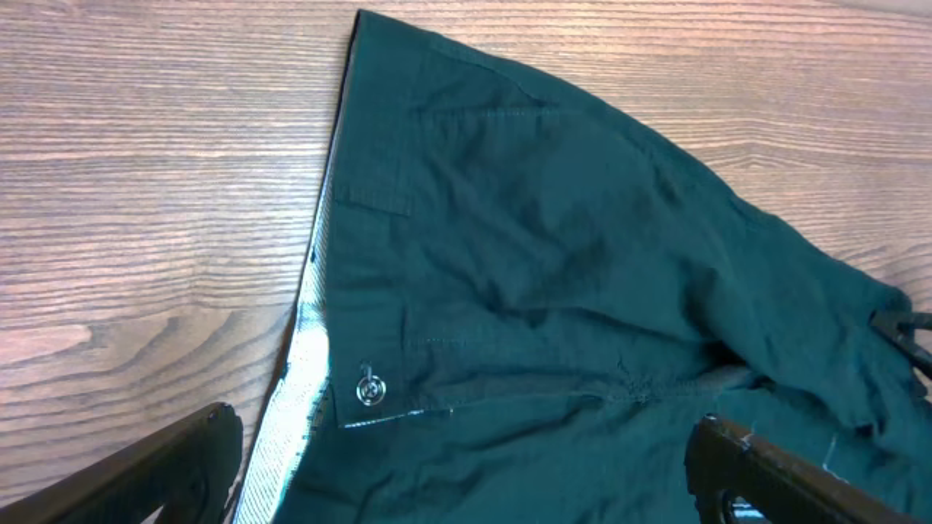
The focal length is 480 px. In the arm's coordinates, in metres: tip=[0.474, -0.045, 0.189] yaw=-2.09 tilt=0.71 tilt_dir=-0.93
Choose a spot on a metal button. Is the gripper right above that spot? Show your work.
Metal button: at (370, 387)
Where the gripper would land: (364, 381)
Gap right in the image ~ 0.003 m
Gap up in the image ~ -0.004 m
Image right, in the arm's axes = (cos(yaw), sin(yaw)) = (cos(-2.09), sin(-2.09)) = (-0.496, -0.868)
Image up, in the arm's axes = (-sin(yaw), cos(yaw)) = (0.868, -0.496)
Move = gap right * image right + gap up * image up = 0.003 * (-0.496, -0.868) + (-0.004) * (0.868, -0.496) = (-0.005, -0.001) m
New position = tip + move = (0.474, -0.045) + (-0.005, -0.001) = (0.469, -0.046) m
Distance to move = sqrt((-0.005)**2 + (-0.001)**2) = 0.005 m
Lined up (within 0.02 m)? 0.005 < 0.02, so yes
